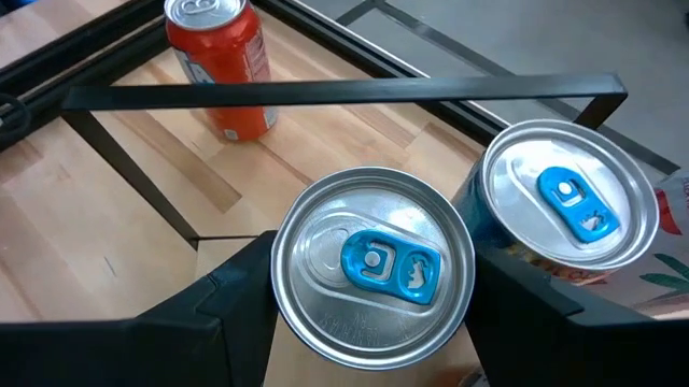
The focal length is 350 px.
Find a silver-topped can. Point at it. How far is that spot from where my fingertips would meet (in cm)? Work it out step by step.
Where the fingertips would meet: at (376, 251), depth: about 10.9 cm
Silver-topped can: at (371, 263), depth: about 8.8 cm
Ahead = object depth - fingertip depth = 8.8 - 10.9 = -2.1 cm
Right of the fingertips: about -0.3 cm
Down from the fingertips: about 0.0 cm
Distance = sqrt(ahead^2 + right^2 + down^2) = sqrt((-2.1)^2 + (-0.3)^2 + 0.0^2) = 2.1 cm
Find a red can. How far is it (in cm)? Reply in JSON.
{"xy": [211, 26], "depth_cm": 22.9}
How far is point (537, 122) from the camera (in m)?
0.117
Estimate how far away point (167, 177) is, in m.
0.313
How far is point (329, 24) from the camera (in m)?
0.391
